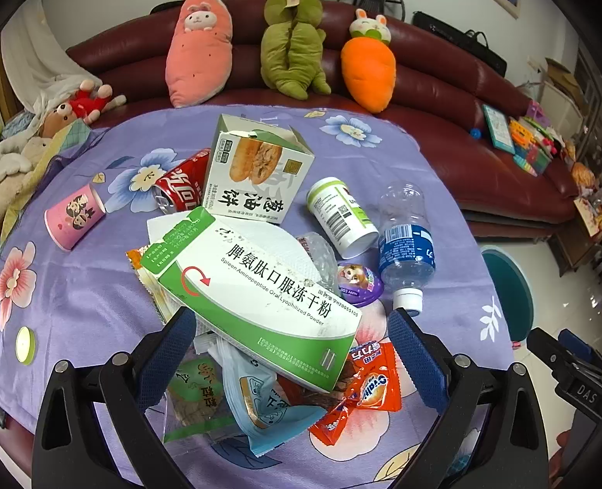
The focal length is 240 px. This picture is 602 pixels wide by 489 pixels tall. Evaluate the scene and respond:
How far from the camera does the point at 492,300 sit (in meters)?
0.26

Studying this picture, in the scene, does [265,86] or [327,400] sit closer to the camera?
[327,400]

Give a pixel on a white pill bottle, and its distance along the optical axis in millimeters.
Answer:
(340,217), 252 millimeters

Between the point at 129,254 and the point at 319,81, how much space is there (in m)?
0.85

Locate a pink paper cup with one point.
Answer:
(72, 216)

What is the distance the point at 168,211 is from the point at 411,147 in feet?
1.66

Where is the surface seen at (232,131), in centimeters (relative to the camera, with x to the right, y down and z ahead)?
(-6.0, -10.0, 18.8)

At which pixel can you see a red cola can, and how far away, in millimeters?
(180,183), 246 millimeters

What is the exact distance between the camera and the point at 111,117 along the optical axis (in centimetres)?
61.9

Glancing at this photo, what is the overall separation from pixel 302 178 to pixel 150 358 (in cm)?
21.5

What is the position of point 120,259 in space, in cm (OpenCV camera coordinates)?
(-21.7, 1.8, 22.8)

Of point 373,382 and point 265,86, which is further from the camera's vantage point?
point 265,86

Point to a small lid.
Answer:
[25, 345]

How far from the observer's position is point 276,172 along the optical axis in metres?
0.23

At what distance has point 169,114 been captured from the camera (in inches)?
17.39

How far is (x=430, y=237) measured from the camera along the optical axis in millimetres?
232

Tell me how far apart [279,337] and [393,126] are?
586mm

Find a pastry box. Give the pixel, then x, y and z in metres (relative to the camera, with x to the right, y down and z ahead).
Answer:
(254, 171), at (-0.045, -0.071, 0.221)

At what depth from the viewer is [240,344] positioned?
0.14m

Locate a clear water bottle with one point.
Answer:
(405, 245)

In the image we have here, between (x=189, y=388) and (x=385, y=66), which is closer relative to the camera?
(x=189, y=388)

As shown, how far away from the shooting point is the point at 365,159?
40.4 cm

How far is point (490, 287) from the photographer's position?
0.887 feet
